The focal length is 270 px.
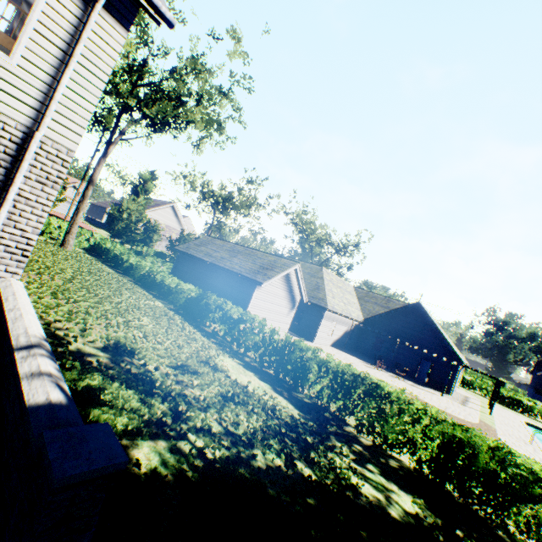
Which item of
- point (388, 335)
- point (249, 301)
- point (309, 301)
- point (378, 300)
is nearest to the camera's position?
point (249, 301)

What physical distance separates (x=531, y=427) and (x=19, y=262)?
1741 inches

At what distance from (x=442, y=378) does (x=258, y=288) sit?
71.7ft

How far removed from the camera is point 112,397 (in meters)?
4.09

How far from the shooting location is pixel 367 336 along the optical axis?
1252 inches

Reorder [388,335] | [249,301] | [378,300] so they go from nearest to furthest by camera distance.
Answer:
[249,301]
[388,335]
[378,300]

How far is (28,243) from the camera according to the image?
5.15 metres

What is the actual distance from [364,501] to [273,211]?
1352 inches

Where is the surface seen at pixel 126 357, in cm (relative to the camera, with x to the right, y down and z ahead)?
(-310, 186, 582)

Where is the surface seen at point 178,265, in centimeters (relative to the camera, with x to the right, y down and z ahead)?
(-807, -48, 2358)

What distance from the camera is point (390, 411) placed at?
8.28m

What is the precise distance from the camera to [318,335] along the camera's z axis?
82.8 ft

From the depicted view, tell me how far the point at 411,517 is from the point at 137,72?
2889 centimetres

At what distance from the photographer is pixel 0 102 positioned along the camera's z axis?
4.46m

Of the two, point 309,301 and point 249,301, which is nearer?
point 249,301

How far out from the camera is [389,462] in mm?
7852

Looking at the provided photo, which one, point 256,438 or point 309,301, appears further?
point 309,301

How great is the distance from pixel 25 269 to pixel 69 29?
7.14 meters

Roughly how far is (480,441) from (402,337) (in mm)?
24587

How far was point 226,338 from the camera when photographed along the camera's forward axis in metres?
13.4

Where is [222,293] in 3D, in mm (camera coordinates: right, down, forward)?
(-3451, 1590, 19203)

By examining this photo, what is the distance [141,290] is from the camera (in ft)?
52.5

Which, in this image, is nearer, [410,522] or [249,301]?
[410,522]
